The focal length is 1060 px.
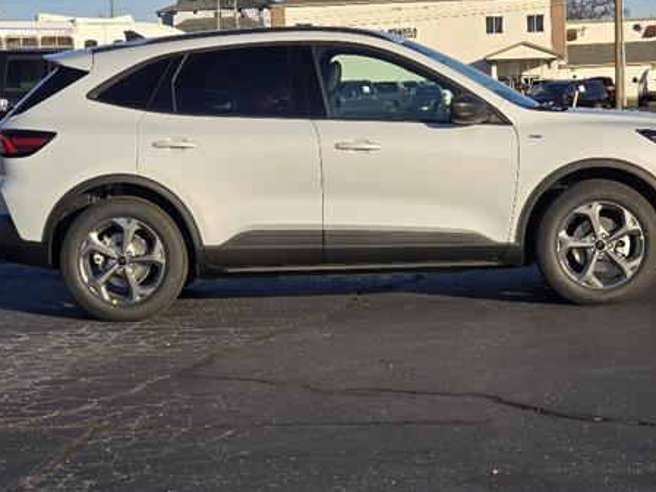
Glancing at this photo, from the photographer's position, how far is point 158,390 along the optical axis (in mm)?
5430

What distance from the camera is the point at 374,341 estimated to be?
6.16 metres

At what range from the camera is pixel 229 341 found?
20.8 feet

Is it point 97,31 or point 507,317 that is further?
point 97,31

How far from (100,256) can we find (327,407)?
2.33 metres

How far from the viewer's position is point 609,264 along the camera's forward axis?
6660 millimetres

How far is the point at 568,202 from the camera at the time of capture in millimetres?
6495

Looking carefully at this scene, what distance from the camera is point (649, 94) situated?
192 ft

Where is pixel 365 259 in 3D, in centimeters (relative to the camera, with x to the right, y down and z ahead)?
(23, 9, 663)

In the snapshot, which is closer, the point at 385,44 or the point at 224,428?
the point at 224,428

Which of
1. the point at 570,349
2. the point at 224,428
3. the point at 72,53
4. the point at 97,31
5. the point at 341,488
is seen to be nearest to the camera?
the point at 341,488

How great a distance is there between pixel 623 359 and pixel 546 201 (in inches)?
55.2

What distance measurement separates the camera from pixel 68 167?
6.67 m

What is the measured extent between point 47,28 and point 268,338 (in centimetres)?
2027

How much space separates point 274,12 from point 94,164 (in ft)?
222

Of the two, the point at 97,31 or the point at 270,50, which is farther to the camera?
the point at 97,31

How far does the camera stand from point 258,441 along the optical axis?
4636 mm

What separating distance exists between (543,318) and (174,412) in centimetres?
251

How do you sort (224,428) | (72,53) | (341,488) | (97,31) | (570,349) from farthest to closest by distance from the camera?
(97,31)
(72,53)
(570,349)
(224,428)
(341,488)

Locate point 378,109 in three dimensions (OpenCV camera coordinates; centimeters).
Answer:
(32, -85, 661)

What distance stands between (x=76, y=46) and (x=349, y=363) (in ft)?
67.0

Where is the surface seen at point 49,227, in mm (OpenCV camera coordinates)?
(-1774, -117, 6753)

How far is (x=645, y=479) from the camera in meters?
4.04
